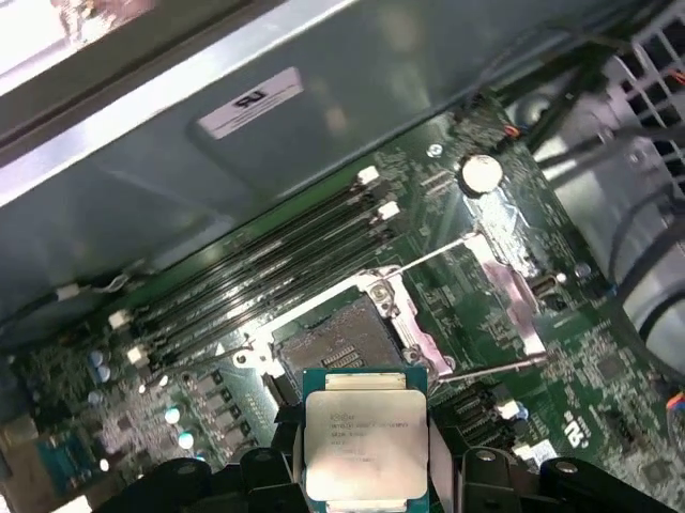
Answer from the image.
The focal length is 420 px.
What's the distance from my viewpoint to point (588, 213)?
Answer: ~23.8 cm
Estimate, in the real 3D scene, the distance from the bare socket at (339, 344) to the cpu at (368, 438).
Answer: ~8.4 cm
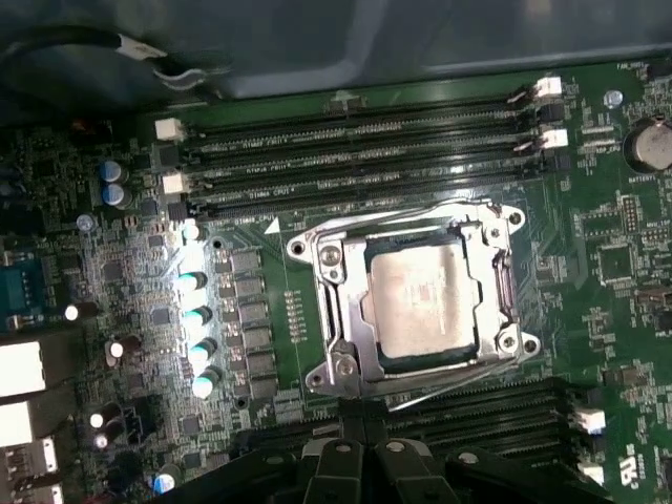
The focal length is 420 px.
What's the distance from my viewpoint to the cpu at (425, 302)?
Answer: ~17.2 cm
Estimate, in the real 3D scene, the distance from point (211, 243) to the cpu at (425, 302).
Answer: ~9.2 cm
